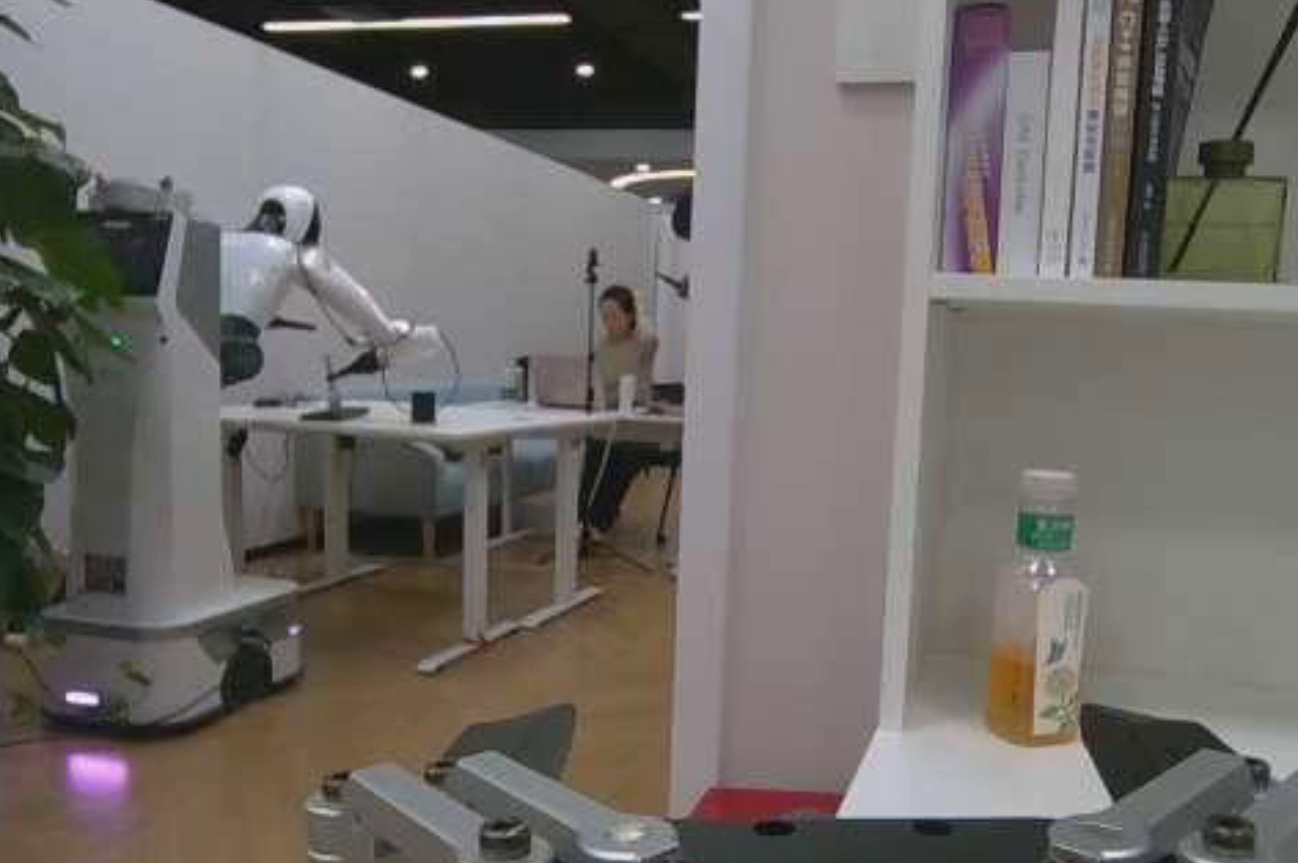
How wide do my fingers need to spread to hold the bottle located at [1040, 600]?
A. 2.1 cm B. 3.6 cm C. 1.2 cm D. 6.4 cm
D
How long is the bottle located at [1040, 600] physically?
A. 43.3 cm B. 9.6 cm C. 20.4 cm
C
